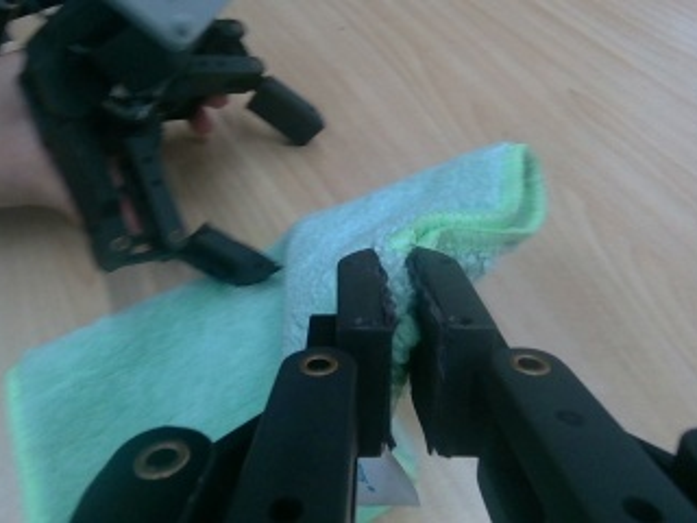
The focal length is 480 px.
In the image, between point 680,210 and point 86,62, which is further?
point 680,210

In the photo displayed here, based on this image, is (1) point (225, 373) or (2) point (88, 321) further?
(2) point (88, 321)

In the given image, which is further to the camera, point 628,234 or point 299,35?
point 299,35

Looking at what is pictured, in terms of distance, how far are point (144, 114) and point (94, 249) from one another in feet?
0.193

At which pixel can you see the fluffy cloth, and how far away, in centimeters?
(186, 349), 21.2 centimeters

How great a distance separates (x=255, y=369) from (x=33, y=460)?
0.314 feet

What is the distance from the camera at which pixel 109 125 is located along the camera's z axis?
0.623 feet

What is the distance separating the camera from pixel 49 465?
190mm

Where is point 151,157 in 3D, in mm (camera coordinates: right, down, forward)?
(-81, -42, 194)

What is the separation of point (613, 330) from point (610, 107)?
0.144 metres

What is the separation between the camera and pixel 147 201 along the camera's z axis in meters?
0.191

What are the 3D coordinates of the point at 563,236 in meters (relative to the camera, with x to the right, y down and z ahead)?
(0.104, -0.012, 0.227)

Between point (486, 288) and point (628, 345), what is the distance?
0.202 feet

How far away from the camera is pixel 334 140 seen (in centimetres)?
27.8

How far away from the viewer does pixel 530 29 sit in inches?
12.59

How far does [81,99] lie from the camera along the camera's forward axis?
0.179 meters

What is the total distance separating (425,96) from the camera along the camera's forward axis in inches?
11.49

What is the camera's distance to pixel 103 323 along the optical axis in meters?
0.221
